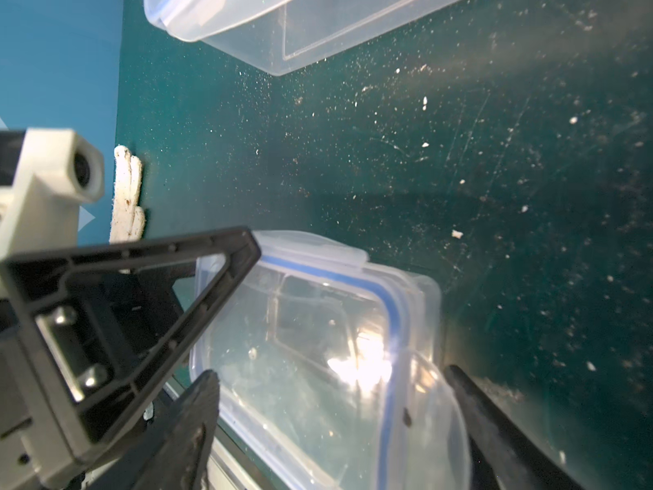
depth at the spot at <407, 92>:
141 mm
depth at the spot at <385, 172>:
149 mm
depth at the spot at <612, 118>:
95 mm
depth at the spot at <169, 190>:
331 mm
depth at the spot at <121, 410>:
99 mm
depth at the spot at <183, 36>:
132 mm
